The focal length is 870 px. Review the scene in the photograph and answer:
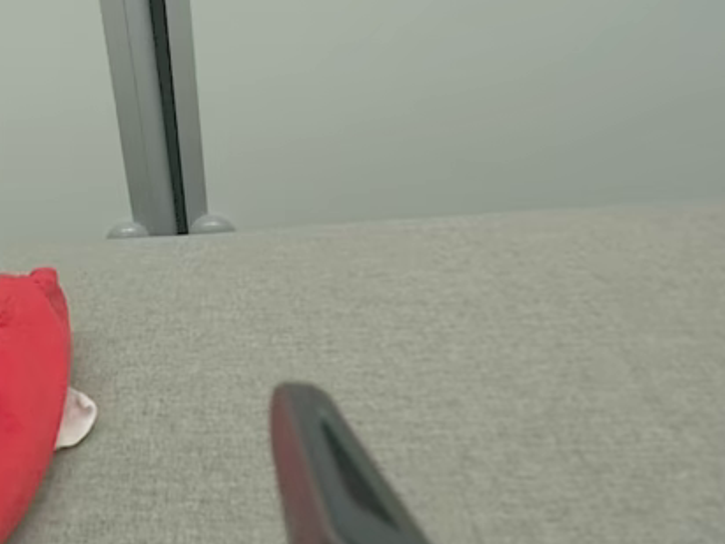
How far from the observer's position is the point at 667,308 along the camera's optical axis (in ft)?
1.125

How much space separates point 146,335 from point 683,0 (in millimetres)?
489

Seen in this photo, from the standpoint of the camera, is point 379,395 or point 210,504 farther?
point 379,395

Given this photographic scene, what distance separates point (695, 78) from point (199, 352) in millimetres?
499

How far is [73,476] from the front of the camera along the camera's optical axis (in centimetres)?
24.4

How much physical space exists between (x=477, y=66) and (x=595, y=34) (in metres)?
0.077

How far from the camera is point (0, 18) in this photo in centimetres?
61.8

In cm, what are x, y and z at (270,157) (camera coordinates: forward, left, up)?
(69.2, 7.3, 9.0)

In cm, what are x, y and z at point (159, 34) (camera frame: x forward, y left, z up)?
(65.2, 15.2, 18.1)

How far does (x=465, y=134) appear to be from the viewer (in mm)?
697

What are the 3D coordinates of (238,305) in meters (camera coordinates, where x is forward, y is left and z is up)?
(0.345, 0.049, -0.013)

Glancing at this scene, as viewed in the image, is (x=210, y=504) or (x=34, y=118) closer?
(x=210, y=504)

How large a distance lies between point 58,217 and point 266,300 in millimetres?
409

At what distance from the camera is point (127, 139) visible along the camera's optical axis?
2.211 feet

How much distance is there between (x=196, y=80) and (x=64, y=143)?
0.383ft

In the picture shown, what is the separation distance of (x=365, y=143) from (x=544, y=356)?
0.406 m

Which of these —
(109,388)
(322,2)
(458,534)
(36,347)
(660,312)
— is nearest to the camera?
(458,534)

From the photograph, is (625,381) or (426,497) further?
(625,381)

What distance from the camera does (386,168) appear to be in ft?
2.312

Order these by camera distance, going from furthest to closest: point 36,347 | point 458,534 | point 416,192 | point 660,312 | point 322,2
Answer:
1. point 416,192
2. point 322,2
3. point 660,312
4. point 36,347
5. point 458,534

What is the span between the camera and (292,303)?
0.348 metres

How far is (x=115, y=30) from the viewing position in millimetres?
634

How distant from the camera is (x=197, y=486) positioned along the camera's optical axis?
9.59 inches
